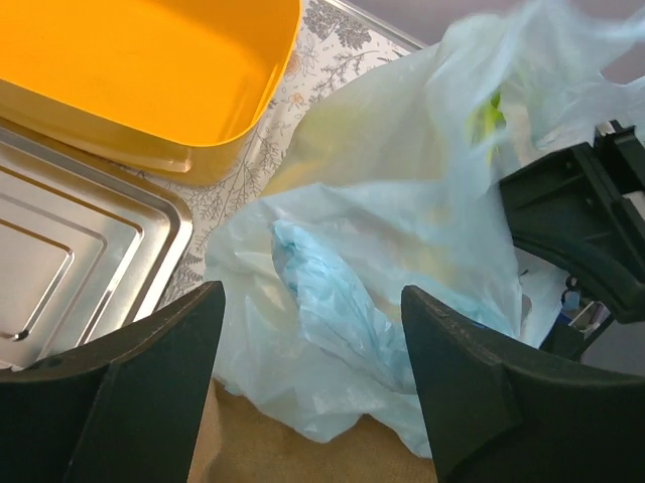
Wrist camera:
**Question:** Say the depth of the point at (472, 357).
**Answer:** Roughly 3.3 in

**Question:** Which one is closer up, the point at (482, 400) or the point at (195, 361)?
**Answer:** The point at (482, 400)

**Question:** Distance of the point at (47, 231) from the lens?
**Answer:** Roughly 14.0 in

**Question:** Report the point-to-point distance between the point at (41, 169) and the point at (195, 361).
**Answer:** Roughly 13.7 in

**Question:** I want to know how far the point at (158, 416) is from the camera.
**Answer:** Roughly 3.6 in

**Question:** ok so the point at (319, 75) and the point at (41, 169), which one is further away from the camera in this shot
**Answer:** The point at (319, 75)

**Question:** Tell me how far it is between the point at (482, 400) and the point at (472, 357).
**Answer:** Roughly 0.3 in

